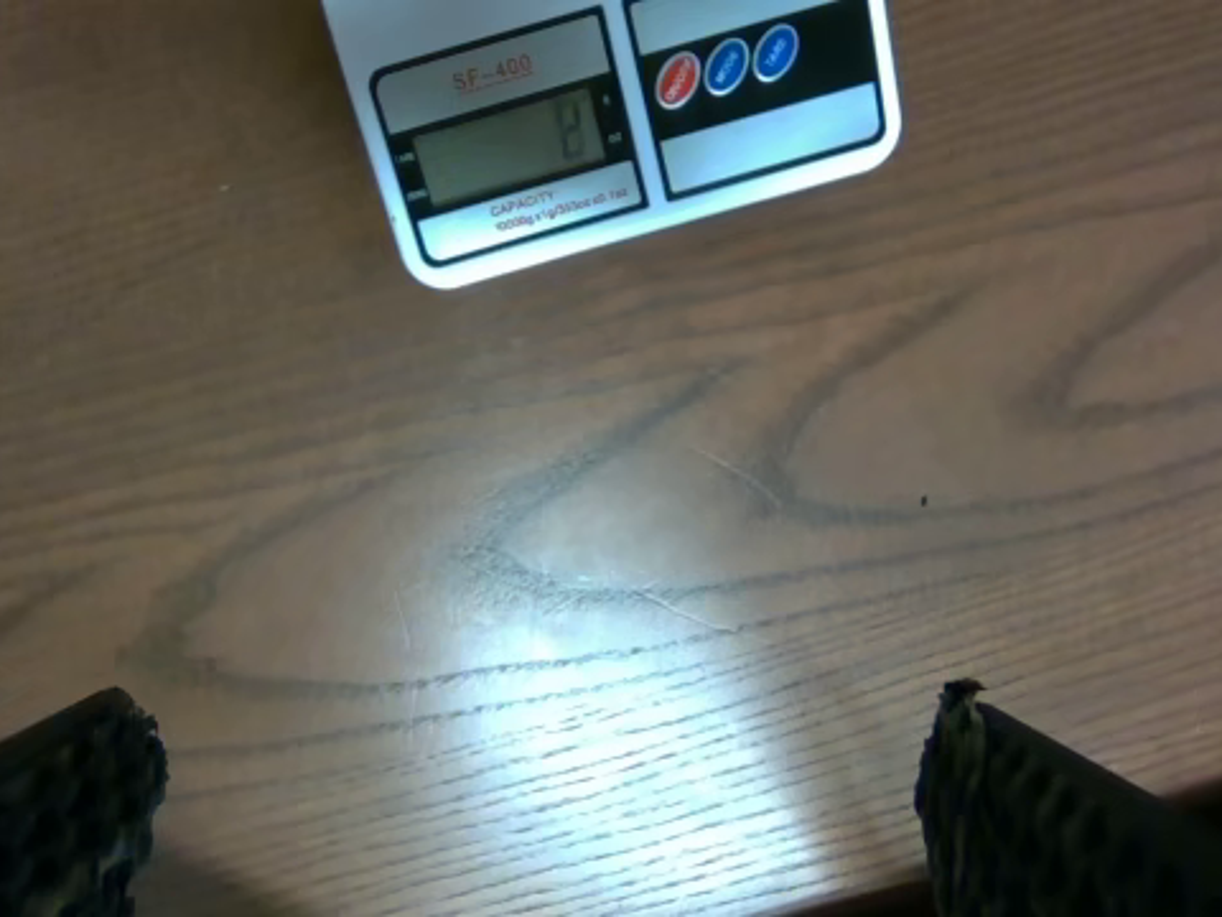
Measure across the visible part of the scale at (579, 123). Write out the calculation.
Physical size: about 15.3 cm
Edge pixels: (367, 143), (894, 143)
Size in pixels = 894 - 367 = 527 px
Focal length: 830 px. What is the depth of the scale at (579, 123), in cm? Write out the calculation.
Distance = focal length * physical size / size in pixels = 830 * 15.3 / 527 = 24.1 cm
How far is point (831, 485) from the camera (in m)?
0.272
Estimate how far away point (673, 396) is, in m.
0.265
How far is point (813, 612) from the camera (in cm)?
27.9
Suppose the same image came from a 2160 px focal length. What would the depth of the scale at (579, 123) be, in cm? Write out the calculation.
Distance = focal length * physical size / size in pixels = 2160 * 15.3 / 527 = 62.7 cm
